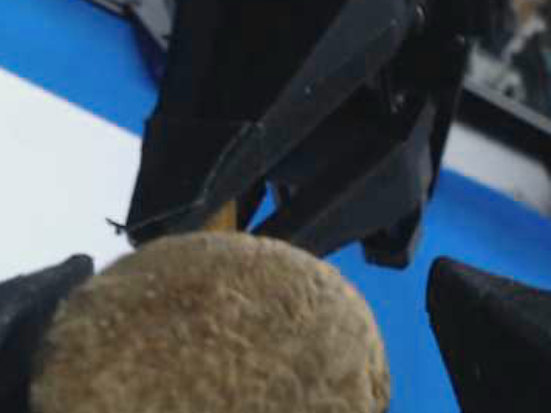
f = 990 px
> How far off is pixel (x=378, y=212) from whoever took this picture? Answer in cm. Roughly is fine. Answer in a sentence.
I'd say 25 centimetres.
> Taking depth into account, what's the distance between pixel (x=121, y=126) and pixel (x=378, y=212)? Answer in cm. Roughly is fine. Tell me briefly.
roughly 33 centimetres
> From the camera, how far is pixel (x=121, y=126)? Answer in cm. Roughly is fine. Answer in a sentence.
Pixel (x=121, y=126) sits about 56 centimetres away.
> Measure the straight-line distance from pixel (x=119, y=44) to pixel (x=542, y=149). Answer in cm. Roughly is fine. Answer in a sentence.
My estimate is 38 centimetres.
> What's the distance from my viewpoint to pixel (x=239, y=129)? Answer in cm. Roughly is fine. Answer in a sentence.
The camera is 20 centimetres from pixel (x=239, y=129).
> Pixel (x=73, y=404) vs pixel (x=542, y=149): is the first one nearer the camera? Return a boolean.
true
